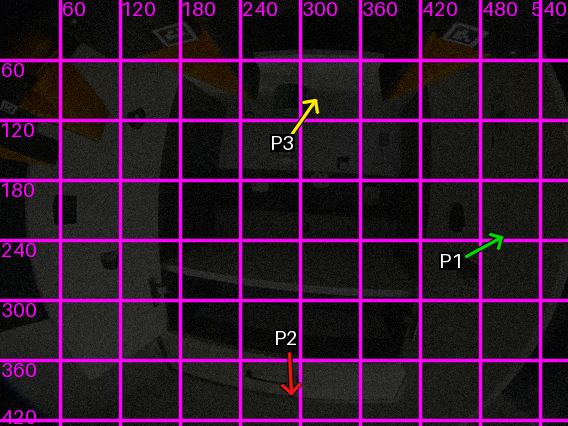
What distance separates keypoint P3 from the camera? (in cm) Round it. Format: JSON {"answer_cm": 57}
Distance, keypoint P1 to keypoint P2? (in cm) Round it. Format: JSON {"answer_cm": 51}
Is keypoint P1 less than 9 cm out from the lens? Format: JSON {"answer": false}
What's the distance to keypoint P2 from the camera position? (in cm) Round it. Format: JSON {"answer_cm": 40}
